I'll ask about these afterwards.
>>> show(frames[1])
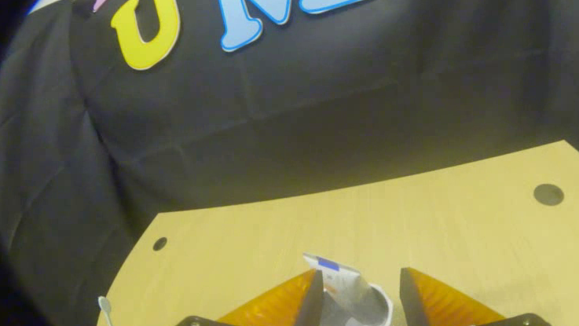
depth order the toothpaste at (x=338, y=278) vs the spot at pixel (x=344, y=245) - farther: the spot at pixel (x=344, y=245)
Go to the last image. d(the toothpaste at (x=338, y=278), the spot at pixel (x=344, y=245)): 22 centimetres
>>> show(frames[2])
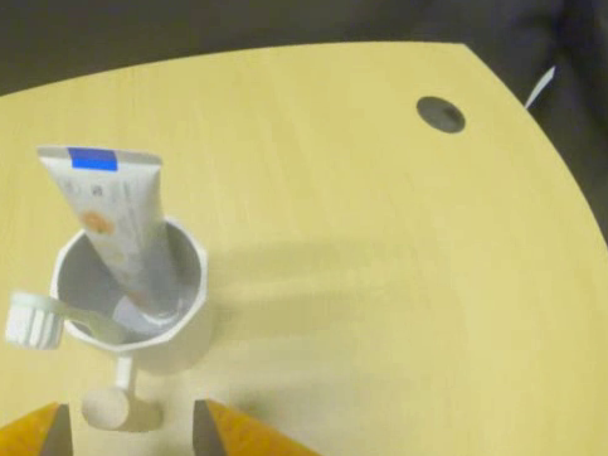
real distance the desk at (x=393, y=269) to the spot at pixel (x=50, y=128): 38 centimetres
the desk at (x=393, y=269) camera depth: 32 centimetres
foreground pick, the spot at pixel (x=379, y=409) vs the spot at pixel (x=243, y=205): the spot at pixel (x=379, y=409)
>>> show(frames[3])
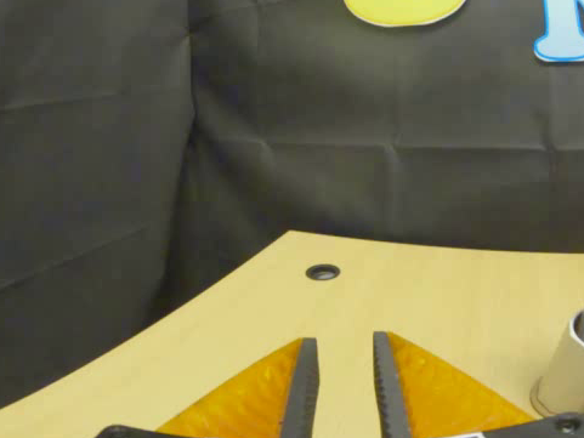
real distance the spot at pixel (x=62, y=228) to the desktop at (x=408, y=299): 80 centimetres
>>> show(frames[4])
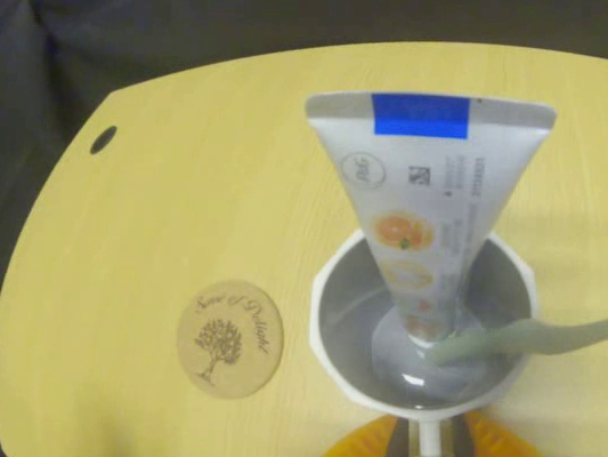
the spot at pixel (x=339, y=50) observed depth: 41 centimetres
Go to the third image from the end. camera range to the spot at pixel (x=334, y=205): 34 centimetres
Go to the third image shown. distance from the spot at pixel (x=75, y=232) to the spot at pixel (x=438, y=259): 85 centimetres
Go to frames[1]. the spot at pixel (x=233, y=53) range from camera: 48 centimetres
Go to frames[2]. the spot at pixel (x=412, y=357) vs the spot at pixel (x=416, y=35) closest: the spot at pixel (x=412, y=357)
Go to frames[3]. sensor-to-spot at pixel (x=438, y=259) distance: 73 centimetres
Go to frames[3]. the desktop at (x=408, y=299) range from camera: 61 centimetres
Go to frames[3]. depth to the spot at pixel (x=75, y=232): 88 centimetres
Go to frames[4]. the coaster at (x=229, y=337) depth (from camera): 25 centimetres
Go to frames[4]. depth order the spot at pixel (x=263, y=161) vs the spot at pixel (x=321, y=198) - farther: the spot at pixel (x=263, y=161)
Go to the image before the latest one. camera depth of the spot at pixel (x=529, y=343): 44 centimetres
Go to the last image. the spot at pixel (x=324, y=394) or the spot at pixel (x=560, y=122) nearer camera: the spot at pixel (x=324, y=394)
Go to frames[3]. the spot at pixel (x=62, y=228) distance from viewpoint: 85 centimetres
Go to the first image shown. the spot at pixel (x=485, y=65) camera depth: 32 centimetres
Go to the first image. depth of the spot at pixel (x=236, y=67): 49 centimetres
